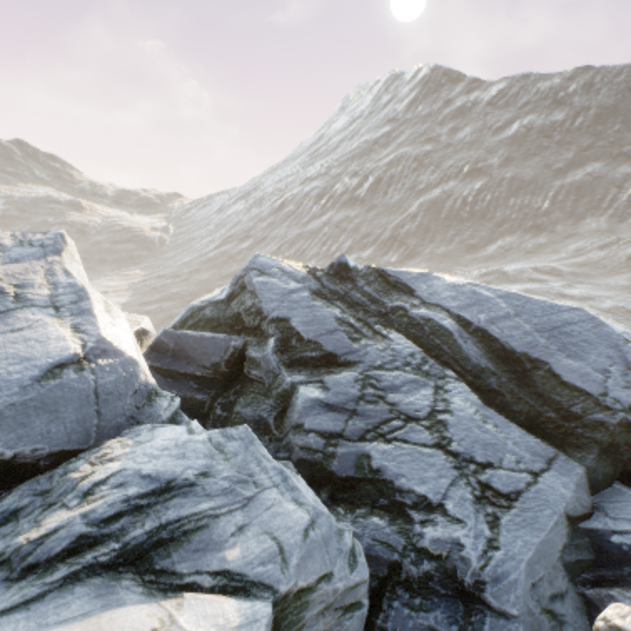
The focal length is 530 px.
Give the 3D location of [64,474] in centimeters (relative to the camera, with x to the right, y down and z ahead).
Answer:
(-464, 295, 908)

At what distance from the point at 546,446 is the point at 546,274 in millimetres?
49854

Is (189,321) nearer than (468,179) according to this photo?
Yes

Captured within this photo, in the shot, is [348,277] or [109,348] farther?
[348,277]

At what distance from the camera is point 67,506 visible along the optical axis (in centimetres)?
829

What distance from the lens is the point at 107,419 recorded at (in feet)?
34.8

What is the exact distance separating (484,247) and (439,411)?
6733 cm

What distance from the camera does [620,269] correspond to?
59508 mm

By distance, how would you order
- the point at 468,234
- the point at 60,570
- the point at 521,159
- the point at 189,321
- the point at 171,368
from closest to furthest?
the point at 60,570, the point at 171,368, the point at 189,321, the point at 468,234, the point at 521,159

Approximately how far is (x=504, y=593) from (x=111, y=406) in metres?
8.35

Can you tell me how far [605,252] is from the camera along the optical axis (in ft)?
210

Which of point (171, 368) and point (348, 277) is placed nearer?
point (171, 368)

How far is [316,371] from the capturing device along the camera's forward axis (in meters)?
13.8

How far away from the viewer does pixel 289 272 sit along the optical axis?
16785 millimetres

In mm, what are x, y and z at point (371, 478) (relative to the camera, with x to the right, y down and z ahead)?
(1130, 3468, 11154)

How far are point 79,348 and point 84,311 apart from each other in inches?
71.3

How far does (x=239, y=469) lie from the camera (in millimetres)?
9637

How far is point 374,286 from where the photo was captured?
17.0m

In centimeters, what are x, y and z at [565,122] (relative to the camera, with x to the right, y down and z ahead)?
(3604, -2771, 8858)

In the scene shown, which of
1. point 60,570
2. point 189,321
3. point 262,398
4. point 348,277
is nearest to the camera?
point 60,570

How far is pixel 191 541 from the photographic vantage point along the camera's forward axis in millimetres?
7974

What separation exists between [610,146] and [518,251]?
77.5 feet

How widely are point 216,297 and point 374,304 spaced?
5.75m
